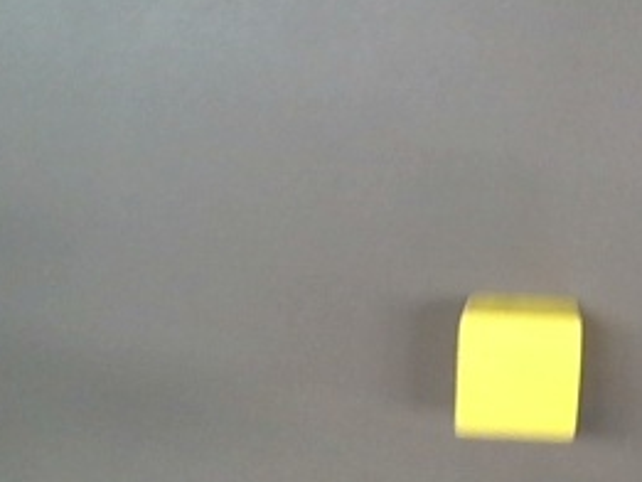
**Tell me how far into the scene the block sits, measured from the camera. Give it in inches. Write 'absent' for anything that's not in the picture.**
Somewhere near 15 inches.

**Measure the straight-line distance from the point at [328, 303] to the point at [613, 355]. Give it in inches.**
Looks like 5 inches.

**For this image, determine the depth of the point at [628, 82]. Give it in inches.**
Roughly 16 inches.

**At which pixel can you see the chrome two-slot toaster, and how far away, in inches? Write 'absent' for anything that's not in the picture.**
absent

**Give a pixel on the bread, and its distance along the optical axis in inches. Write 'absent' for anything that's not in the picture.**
absent

